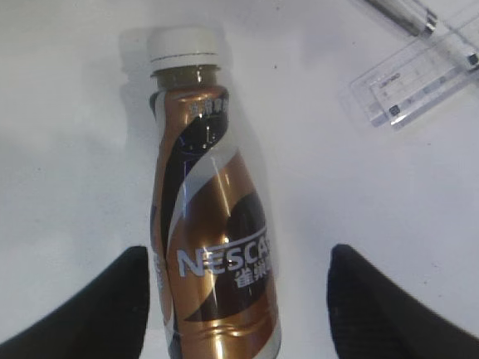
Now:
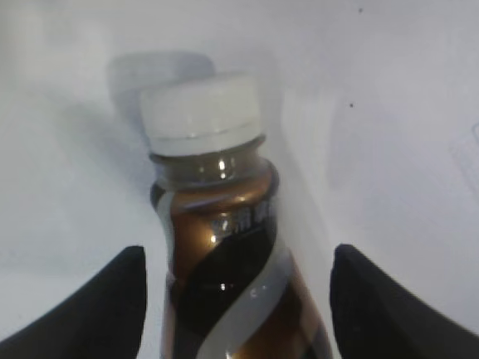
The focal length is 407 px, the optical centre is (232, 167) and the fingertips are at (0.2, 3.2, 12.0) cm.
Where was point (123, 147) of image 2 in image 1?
[125, 91]
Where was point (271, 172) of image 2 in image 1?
[223, 87]
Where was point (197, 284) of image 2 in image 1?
[179, 146]
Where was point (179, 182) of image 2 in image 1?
[169, 86]
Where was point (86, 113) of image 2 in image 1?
[104, 65]
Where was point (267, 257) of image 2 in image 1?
[221, 133]
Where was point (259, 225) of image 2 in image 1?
[217, 114]
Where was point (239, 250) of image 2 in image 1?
[205, 125]
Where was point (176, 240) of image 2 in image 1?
[166, 120]
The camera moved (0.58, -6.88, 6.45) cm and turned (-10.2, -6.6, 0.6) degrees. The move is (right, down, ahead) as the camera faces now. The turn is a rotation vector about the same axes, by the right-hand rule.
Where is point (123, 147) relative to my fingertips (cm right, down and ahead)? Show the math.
Match in image 1: (125, 91)
Lens distortion: small
Corrected for the turn = (125, 91) rotated by (10.2, 6.6, -0.6) degrees = (169, 16)
Shift in y = 16 - 147 = -131 px
Pixels from centre = 16 - 167 = -151 px
Depth = (focal length * move down - pixels from centre * move ahead) / shift = (407 * (-6.88) - (-151) * 6.45) / (-131) = (-2800.16 - (-973.95)) / (-131) = -1826.21 / (-131) = 13.9 cm
Right of the camera = (x - centre x) * depth / focal length = (123 - 232) * 13.9 / 407 = -3.7 cm
Down from the camera = (y - centre y) * depth / focal length = (147 - 167) * 13.9 / 407 = -0.7 cm
Offset = (right, down, depth) - fingertips = (-3.7, -0.7, 13.9) - (0.2, 3.2, 12.0) = (-3.9, -3.9, 1.9) cm
Between the fingers? no
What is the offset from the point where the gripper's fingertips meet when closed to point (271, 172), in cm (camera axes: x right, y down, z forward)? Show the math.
Match in image 1: (223, 87)
Lens distortion: small
Corrected for the turn = (223, 87) rotated by (10.2, 6.6, -0.6) degrees = (270, 7)
Shift in y = 7 - 172 = -165 px
Pixels from centre = 7 - 167 = -160 px
Depth = (focal length * move down - pixels from centre * move ahead) / shift = (407 * (-6.88) - (-160) * 6.45) / (-165) = (-2800.16 - (-1032)) / (-165) = -1768.16 / (-165) = 10.7 cm
Right of the camera = (x - centre x) * depth / focal length = (271 - 232) * 10.7 / 407 = 1.0 cm
Down from the camera = (y - centre y) * depth / focal length = (172 - 167) * 10.7 / 407 = 0.1 cm
Offset = (right, down, depth) - fingertips = (1.0, 0.1, 10.7) - (0.2, 3.2, 12.0) = (0.8, -3.1, -1.3) cm
Between the fingers? no
